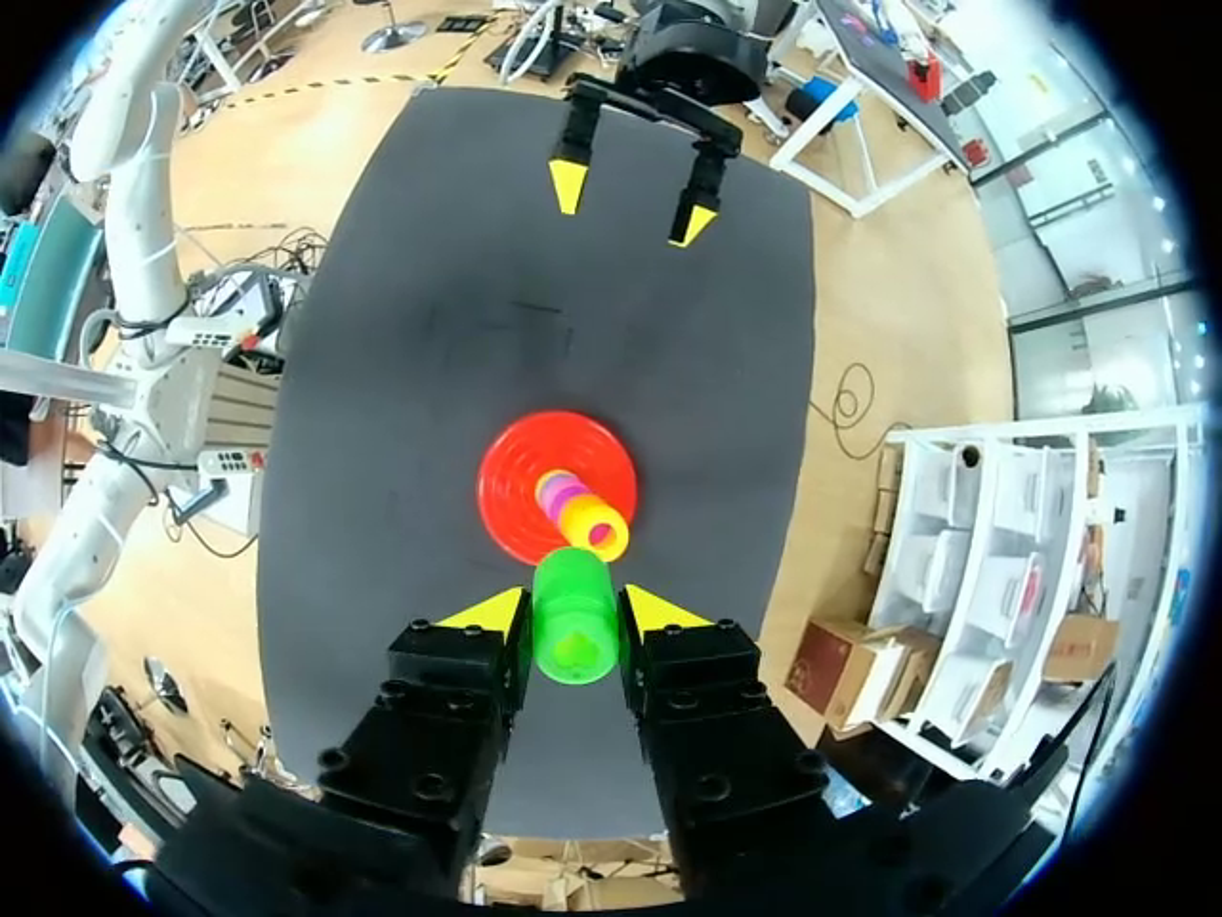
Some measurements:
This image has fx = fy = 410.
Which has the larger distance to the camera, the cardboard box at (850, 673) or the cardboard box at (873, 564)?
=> It's the cardboard box at (873, 564).
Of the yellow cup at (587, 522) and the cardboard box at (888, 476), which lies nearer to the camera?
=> That's the yellow cup.
